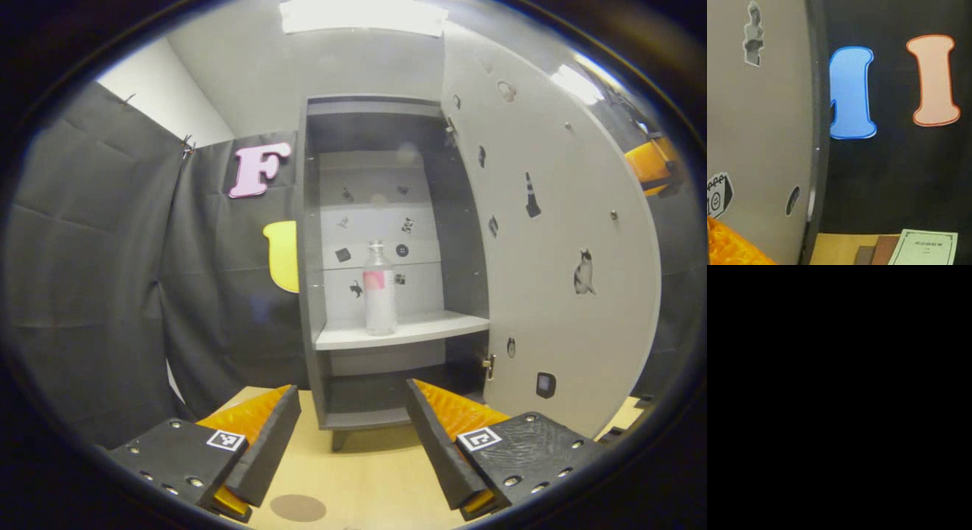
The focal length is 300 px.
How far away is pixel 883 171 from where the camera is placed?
84.4 cm

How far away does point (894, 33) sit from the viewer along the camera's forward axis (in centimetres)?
75.5

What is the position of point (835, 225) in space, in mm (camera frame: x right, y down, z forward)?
(15, 321, 878)

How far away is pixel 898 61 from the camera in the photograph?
2.532ft

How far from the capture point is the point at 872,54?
2.498ft

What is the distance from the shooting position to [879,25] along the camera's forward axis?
0.748 metres

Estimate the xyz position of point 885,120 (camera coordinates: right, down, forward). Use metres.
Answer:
(0.133, -0.033, 0.806)

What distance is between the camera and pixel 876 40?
75.6 cm

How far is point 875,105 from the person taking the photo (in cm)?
79.5

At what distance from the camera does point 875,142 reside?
32.25 inches

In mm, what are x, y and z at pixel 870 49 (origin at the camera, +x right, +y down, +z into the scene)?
(98, -236, 758)

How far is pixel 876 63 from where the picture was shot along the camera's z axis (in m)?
0.769
